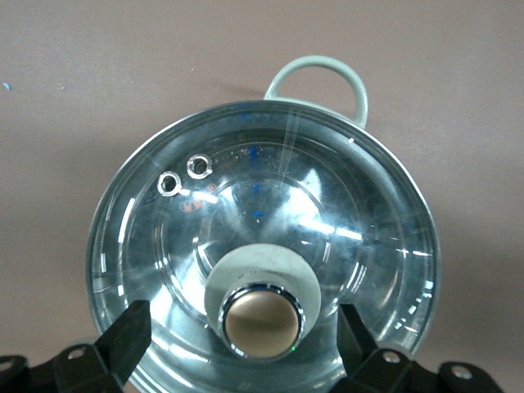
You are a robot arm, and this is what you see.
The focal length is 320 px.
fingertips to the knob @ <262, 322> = 1.0 cm
